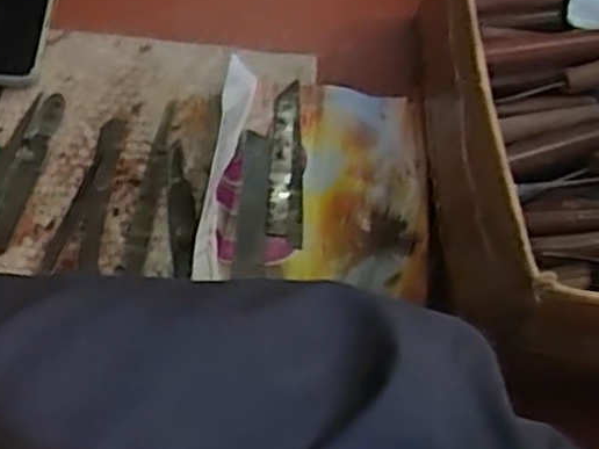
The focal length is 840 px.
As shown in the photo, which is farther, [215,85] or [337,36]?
[337,36]

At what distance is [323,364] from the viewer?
0.297 metres

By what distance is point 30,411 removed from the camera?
0.900ft

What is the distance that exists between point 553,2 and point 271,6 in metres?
0.230

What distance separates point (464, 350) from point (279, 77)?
35.7 centimetres

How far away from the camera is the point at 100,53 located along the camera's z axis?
2.125 ft

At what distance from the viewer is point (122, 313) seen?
30.4 cm

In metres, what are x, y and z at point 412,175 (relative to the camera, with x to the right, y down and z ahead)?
(0.079, -0.035, 0.608)

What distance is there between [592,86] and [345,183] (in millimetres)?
178

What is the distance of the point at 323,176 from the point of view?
598 mm

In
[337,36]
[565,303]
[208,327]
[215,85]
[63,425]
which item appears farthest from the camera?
[337,36]

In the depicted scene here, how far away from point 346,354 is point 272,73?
388 millimetres

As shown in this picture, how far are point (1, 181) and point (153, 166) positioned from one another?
0.108 meters

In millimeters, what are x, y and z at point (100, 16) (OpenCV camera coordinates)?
(-178, -186, 742)

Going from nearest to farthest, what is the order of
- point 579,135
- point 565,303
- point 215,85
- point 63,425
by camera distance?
point 63,425, point 565,303, point 579,135, point 215,85

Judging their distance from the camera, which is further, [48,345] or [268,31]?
[268,31]

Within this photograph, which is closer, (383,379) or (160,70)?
(383,379)

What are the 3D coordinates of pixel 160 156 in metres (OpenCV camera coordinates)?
(-0.100, -0.049, 0.600)

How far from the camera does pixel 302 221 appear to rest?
58.9 cm

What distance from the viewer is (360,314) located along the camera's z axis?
0.314 metres

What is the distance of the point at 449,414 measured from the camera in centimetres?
31.1

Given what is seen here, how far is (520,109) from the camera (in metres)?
0.583

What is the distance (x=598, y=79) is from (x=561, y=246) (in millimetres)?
139
